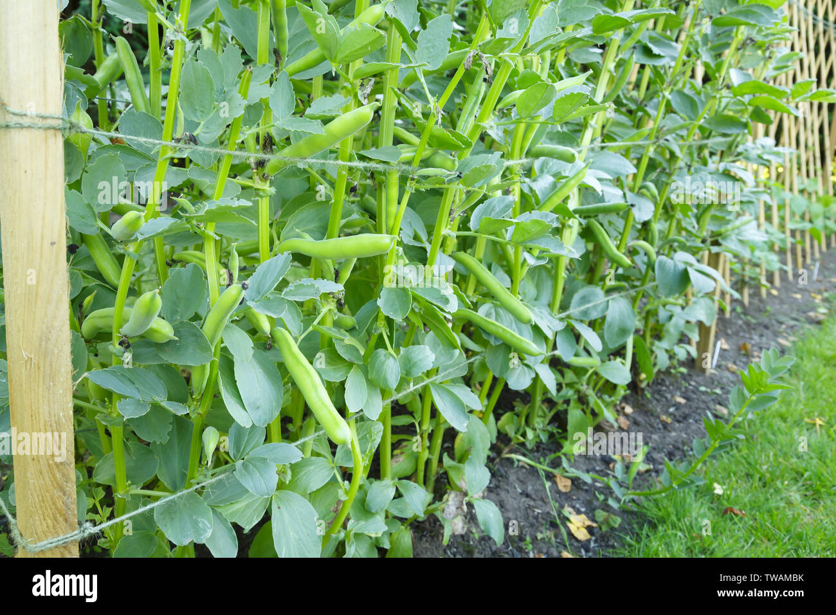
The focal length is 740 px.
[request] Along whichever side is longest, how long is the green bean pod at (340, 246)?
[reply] About 5 inches
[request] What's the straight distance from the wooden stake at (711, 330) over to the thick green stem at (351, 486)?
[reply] About 51 inches
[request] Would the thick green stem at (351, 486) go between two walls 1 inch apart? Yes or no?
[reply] Yes
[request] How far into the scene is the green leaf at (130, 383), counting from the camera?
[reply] About 31 inches
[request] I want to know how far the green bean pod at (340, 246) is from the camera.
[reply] About 32 inches
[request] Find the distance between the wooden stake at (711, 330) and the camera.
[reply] About 74 inches
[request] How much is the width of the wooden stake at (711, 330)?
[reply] About 2 inches
